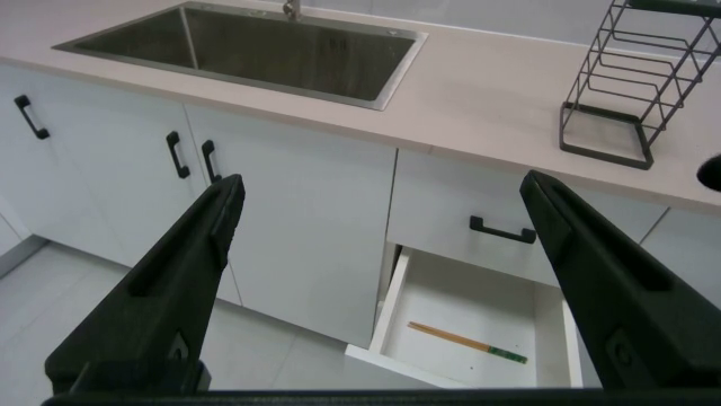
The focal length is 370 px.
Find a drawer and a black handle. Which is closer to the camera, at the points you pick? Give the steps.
Drawer: at (504, 310), depth ≈ 80.6 cm
Black handle: at (526, 237), depth ≈ 58.2 cm
Comparison: 58.2 < 80.6
Answer: black handle
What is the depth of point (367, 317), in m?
0.878
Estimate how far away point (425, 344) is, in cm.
74.4
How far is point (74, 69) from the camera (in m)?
0.665
